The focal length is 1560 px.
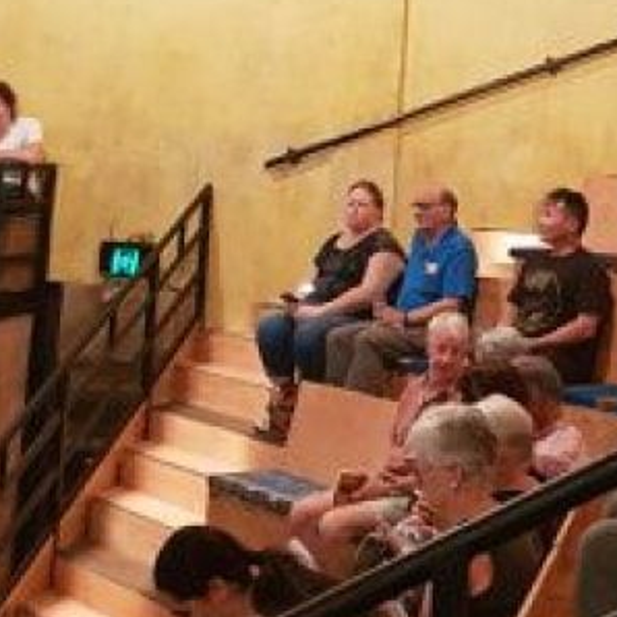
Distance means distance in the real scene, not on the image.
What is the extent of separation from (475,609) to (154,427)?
4.29 metres

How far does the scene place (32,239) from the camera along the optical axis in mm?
7361

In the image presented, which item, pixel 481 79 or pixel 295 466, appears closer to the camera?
pixel 295 466

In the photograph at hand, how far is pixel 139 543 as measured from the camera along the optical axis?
20.2ft

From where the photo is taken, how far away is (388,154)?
7.96m

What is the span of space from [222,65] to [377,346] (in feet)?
10.2

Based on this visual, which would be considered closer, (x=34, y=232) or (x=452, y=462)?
(x=452, y=462)

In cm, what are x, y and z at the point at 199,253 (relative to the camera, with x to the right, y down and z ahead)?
(-56, -28, 811)

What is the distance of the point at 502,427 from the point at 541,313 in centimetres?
216

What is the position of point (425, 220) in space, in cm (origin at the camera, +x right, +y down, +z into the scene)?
(44, -33, 586)

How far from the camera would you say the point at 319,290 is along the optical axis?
20.8 feet

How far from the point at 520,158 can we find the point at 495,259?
38.2 inches

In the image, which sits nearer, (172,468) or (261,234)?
(172,468)

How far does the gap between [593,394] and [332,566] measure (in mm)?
1371

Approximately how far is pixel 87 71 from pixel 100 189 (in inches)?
25.1

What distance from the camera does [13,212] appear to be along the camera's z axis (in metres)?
7.08

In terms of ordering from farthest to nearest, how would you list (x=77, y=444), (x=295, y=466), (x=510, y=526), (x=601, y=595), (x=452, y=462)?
(x=77, y=444), (x=295, y=466), (x=452, y=462), (x=601, y=595), (x=510, y=526)

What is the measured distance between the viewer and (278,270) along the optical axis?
802cm

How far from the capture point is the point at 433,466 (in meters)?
2.97

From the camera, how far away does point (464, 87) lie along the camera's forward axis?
791cm

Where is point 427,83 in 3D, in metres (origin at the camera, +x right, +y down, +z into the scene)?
(0.60, -1.13, 7.98)

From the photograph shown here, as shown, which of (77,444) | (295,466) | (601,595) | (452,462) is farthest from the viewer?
(77,444)

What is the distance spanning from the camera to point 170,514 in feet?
20.4
